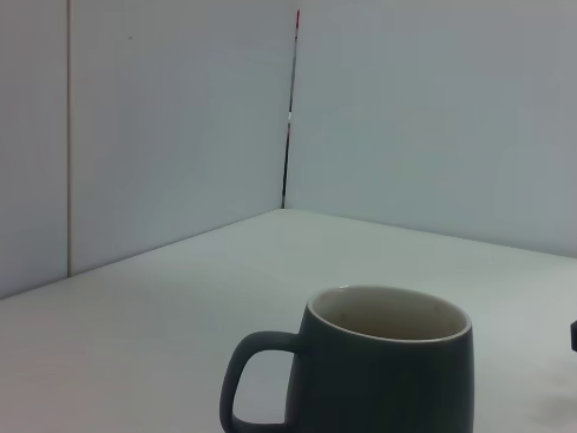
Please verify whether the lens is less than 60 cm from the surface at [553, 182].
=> no
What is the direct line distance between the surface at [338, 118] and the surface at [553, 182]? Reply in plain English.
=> The real-world distance between the surface at [338, 118] and the surface at [553, 182] is approximately 26.5 cm.
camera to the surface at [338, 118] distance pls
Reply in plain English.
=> The surface at [338, 118] sits 90.8 cm from the camera.
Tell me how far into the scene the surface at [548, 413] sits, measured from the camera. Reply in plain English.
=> The surface at [548, 413] lies at roughly 44.6 cm from the camera.
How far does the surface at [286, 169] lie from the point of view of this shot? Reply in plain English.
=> Seen from the camera, the surface at [286, 169] lies at a depth of 94.5 cm.
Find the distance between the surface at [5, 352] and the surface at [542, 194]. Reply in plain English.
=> Measured in 3D, the distance from the surface at [5, 352] to the surface at [542, 194] is 60.2 cm.
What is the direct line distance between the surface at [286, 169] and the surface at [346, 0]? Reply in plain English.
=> Measured point to point, the surface at [286, 169] and the surface at [346, 0] are 22.0 cm apart.
